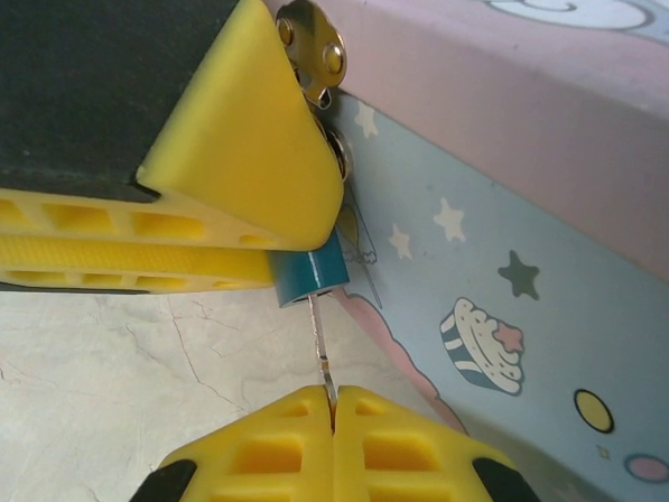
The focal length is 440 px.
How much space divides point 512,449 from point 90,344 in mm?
166

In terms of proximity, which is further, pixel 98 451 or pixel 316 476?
pixel 98 451

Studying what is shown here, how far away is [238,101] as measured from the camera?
60 mm

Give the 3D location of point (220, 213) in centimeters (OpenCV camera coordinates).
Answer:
(-1.6, -0.5, 6.1)

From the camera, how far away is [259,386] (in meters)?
0.158

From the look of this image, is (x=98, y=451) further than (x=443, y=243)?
Yes

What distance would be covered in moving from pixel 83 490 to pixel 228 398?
0.057 metres

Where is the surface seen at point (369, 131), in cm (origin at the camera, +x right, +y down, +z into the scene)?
(0.6, -2.1, 7.9)

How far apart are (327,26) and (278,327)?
0.118 metres

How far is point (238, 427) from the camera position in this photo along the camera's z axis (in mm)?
74

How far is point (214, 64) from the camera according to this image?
58mm

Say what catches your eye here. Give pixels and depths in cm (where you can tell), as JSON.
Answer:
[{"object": "tin", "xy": [510, 233], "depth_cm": 5.8}, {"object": "key", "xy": [322, 351]}]

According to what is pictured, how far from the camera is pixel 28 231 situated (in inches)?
2.47

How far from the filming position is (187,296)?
184 mm

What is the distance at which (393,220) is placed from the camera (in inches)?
3.33

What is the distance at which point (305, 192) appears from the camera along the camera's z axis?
0.075 m

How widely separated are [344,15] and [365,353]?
11.6cm

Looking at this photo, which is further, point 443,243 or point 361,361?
point 361,361
